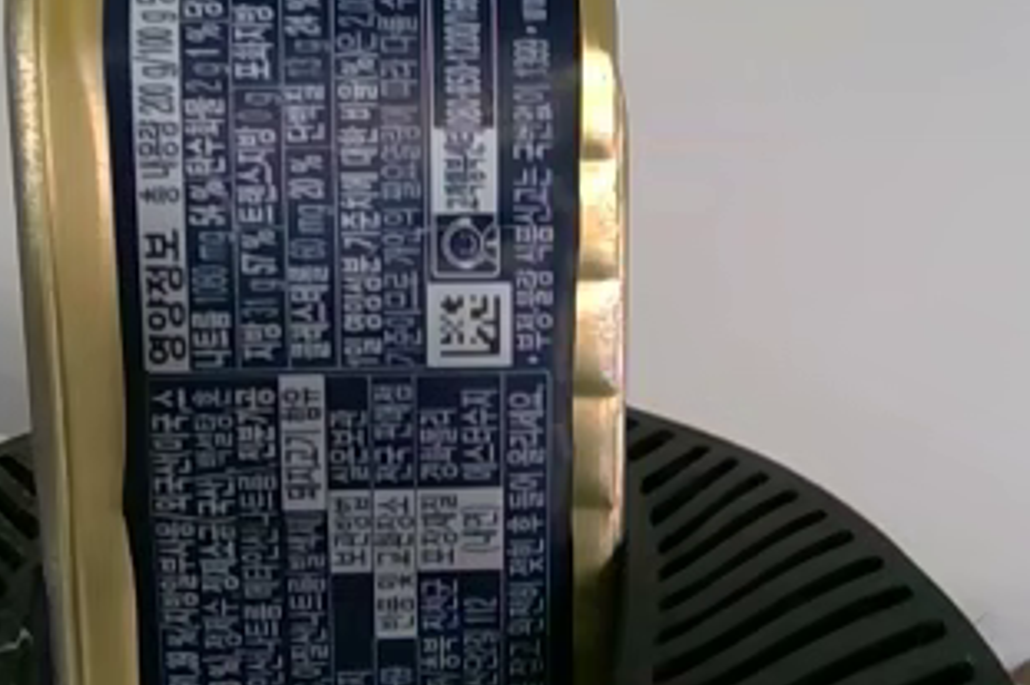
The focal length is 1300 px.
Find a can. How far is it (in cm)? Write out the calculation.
Location: (319, 143)
Edges: (34, 414), (622, 376)
Size in the image = sqrt((622 - 34)**2 + (414 - 376)**2) = 589 px
Physical size ~ 4.7 cm
Distance = focal length * physical size / size in the image = 1300 * 4.7 / 589 = 10.4 cm
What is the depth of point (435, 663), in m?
0.107
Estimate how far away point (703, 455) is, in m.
0.122
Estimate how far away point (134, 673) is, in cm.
10.5
